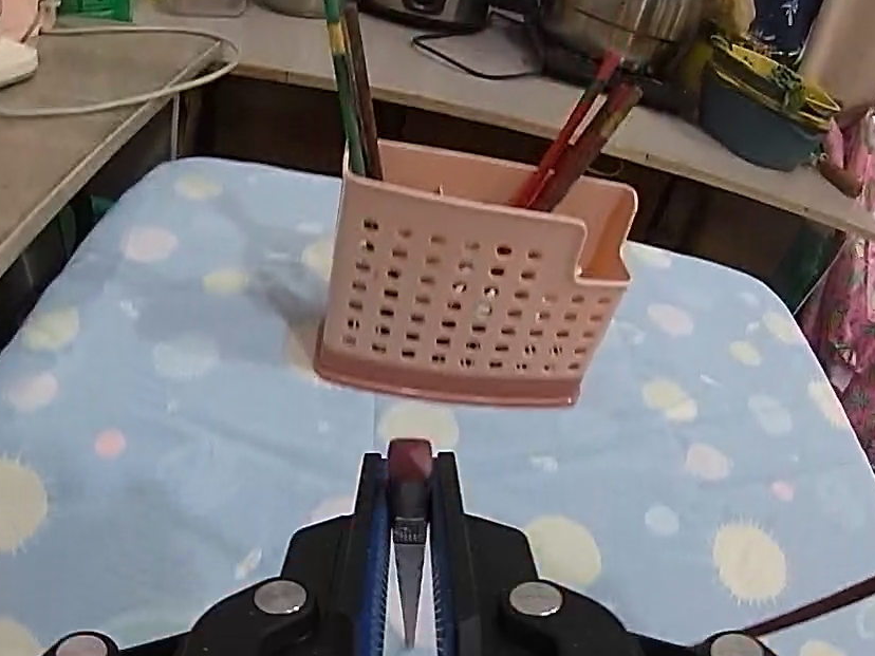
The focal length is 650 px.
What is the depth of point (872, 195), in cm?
98.0
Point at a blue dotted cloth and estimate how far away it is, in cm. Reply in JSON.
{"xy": [151, 438], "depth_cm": 35.3}
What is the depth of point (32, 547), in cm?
27.9
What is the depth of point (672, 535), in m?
0.37
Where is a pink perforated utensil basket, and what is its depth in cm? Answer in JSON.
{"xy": [462, 296], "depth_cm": 37.9}
